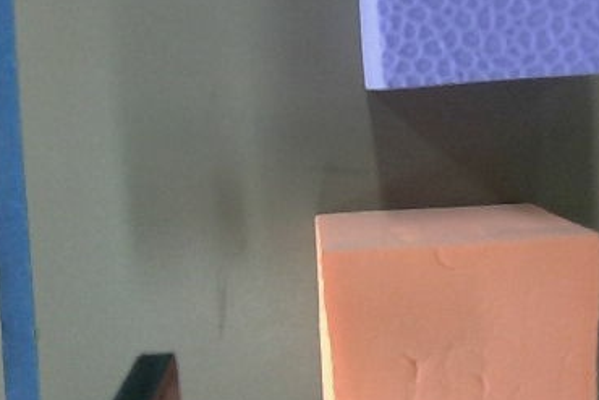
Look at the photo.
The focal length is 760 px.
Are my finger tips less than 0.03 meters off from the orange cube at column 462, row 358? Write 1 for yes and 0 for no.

1

